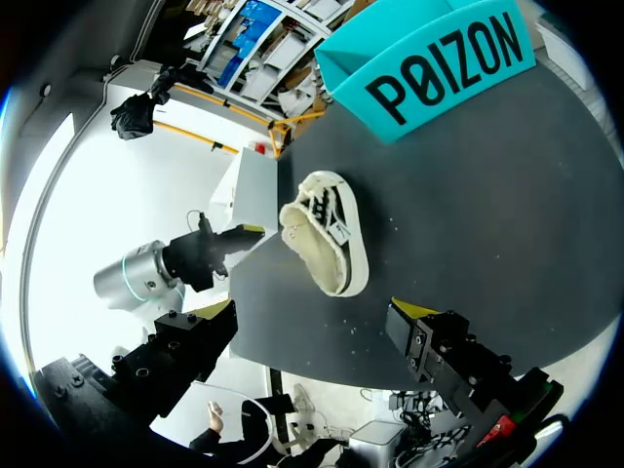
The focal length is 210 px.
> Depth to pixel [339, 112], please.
About 0.486 meters.
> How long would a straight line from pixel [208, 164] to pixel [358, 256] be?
About 2.024 meters.
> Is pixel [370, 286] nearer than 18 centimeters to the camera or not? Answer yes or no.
No.
